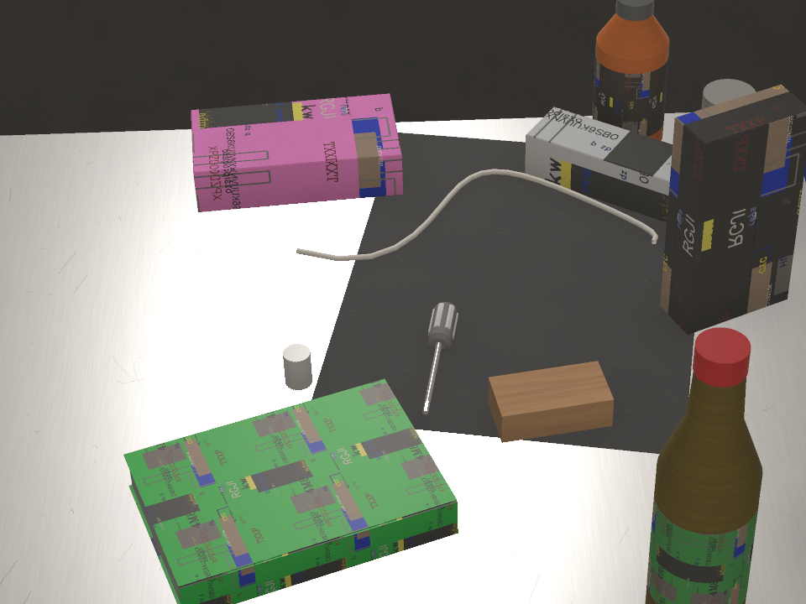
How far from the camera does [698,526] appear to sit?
1055mm

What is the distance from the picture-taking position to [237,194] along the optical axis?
149.1 centimetres

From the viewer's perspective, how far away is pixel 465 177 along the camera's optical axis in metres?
1.53

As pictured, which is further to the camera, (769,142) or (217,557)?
(769,142)

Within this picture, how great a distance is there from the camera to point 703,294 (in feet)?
4.42

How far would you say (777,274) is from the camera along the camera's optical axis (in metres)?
1.37

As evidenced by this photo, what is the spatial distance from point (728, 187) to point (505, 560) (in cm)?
30.8

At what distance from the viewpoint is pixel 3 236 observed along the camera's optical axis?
1482 mm

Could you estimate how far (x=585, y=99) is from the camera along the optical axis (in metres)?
1.97

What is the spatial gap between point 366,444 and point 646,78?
0.43 meters

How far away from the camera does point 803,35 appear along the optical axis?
1.93 metres

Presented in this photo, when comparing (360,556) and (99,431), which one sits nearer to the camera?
(360,556)

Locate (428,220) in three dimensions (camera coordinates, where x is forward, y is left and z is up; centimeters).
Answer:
(147.6, -2.0, 6.5)

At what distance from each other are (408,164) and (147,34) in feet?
1.58

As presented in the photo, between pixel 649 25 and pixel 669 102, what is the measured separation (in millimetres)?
497

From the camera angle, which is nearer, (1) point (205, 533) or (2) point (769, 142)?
(1) point (205, 533)

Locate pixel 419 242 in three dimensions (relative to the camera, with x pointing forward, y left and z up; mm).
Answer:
(1461, -13, 47)
